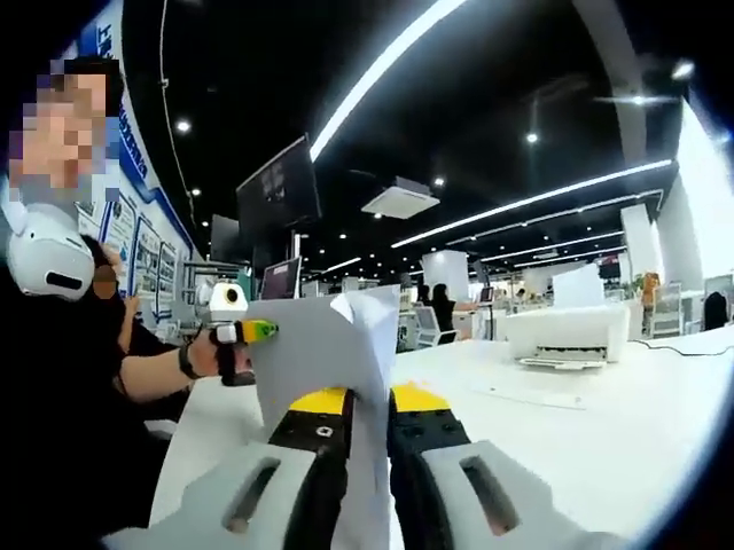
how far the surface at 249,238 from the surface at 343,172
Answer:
2567 mm
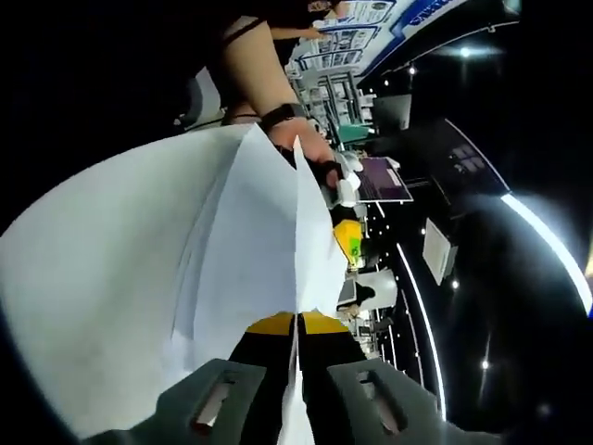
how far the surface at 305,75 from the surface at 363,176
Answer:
3922 mm
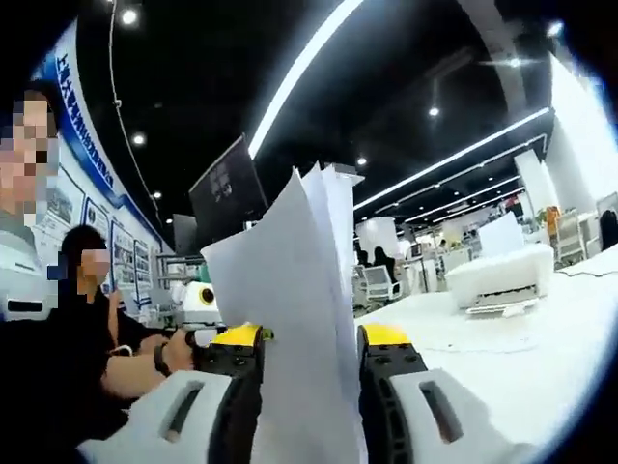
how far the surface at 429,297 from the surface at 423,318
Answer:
303 mm
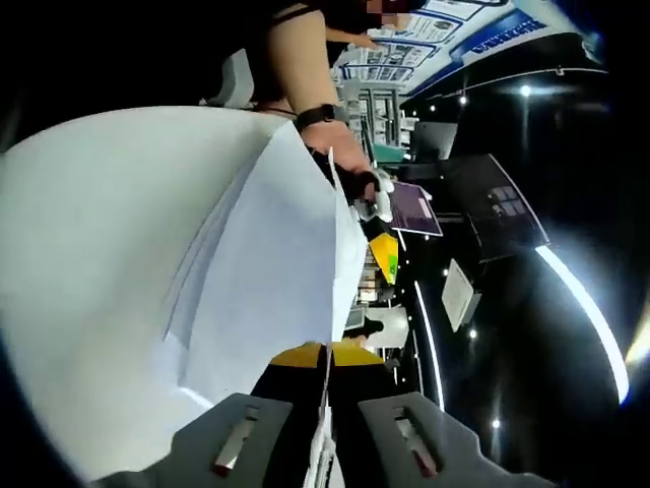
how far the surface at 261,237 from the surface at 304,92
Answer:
200 mm
